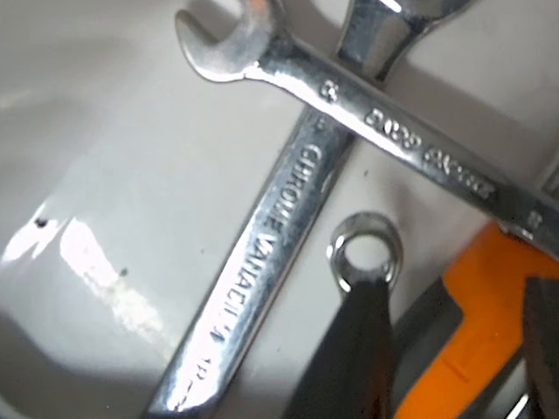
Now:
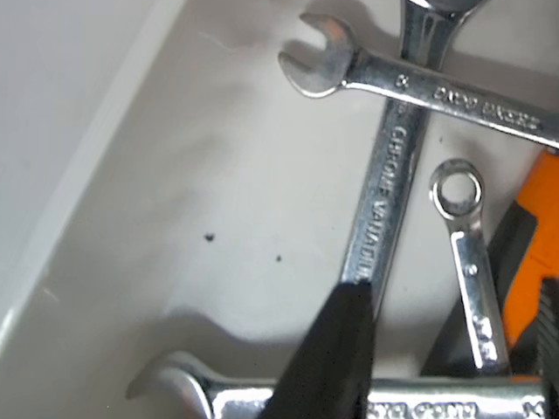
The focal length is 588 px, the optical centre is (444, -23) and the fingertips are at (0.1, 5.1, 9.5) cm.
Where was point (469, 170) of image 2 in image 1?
[386, 234]
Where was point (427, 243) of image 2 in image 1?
[316, 304]
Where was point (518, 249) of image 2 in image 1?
[430, 345]
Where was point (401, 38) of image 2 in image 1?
[342, 32]
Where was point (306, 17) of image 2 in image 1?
out of view
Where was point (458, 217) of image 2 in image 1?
[357, 288]
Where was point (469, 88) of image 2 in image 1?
[414, 121]
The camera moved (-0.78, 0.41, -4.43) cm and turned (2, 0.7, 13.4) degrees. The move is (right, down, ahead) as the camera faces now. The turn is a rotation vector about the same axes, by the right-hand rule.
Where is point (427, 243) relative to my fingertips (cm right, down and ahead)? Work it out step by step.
Same point in image 1: (316, 304)
Lens distortion: small
Without the rotation = (316, 304) rotated by (-2, -0.7, -13.4) degrees = (389, 354)
Shift in y = 354 − 243 = 111 px
Pixels from centre = 354 − (-23) = 377 px
Depth = (focal length × move down − pixels from centre × move ahead) ÷ shift = (588 × 0.41 − 377 × (-4.43)) ÷ 111 = (241.08 − (-1670.11)) ÷ 111 = 1911.19 ÷ 111 = 17.2 cm
Right of the camera ≈ -0.5 cm
Down from the camera ≈ 7.2 cm
Offset = (right, down, depth) − fingertips = (-0.5, 7.2, 17.2) − (0.1, 5.1, 9.5) = (-0.6, 2.1, 7.7) cm
Between the fingers? no
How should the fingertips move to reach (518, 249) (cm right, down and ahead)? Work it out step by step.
Same point in image 1: (430, 345)
Lens distortion: small
Without the rotation = (430, 345) rotated by (-2, -0.7, -13.4) degrees = (512, 368)
Shift in y = 368 − 249 = 119 px
Pixels from centre = 368 − (-23) = 391 px
Depth = (focal length × move down − pixels from centre × move ahead) ÷ shift = (588 × 0.41 − 391 × (-4.43)) ÷ 119 = (241.08 − (-1732.13)) ÷ 119 = 1973.21 ÷ 119 = 16.6 cm
Right of the camera ≈ 2.1 cm
Down from the camera ≈ 7.2 cm
Offset = (right, down, depth) − fingertips = (2.1, 7.2, 16.6) − (0.1, 5.1, 9.5) = (2.0, 2.1, 7.1) cm
Between the fingers? no
